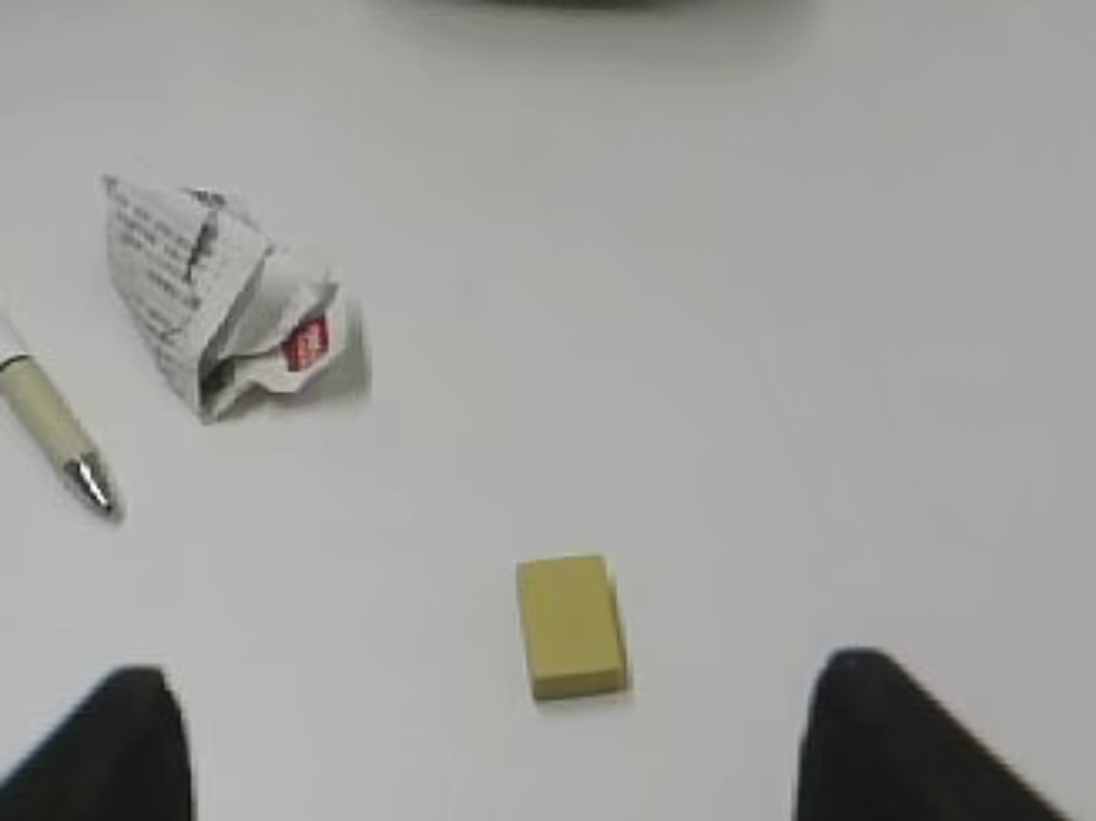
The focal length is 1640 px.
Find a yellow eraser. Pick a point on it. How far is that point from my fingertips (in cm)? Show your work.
Where the fingertips would meet: at (500, 788), depth: about 12.1 cm
Yellow eraser: at (564, 598), depth: about 38.1 cm
Forward = object depth - fingertip depth = 38.1 - 12.1 = 26.0 cm
Right of the fingertips: about 1.2 cm
Down from the fingertips: about 1.1 cm
Total distance = sqrt(forward^2 + right^2 + down^2) = sqrt(26.0^2 + 1.2^2 + 1.1^2) = 26.1 cm
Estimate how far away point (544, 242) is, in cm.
46.6
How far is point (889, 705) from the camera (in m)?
0.108
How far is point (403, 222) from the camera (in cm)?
47.2
